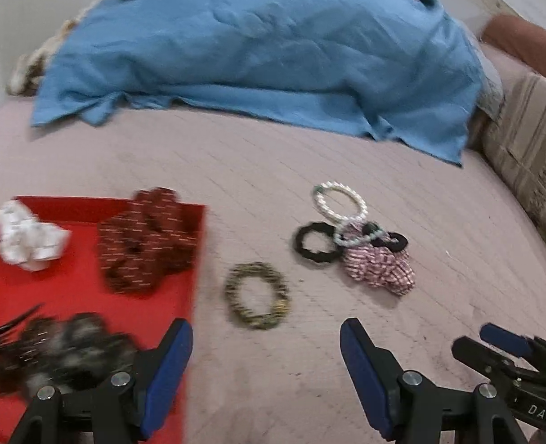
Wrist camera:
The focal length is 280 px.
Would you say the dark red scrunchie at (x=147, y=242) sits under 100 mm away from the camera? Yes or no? No.
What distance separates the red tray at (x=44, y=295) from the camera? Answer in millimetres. Close to 174 mm.
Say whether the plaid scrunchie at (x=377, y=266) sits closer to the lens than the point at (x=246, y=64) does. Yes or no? Yes.
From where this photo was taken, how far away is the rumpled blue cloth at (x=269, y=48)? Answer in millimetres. 427 mm, roughly.
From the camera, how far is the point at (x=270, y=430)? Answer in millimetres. The camera is 147 mm from the point at (x=270, y=430).
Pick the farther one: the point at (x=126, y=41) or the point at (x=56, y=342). Probably the point at (x=126, y=41).
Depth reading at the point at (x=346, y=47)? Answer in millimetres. About 430 mm from the camera.
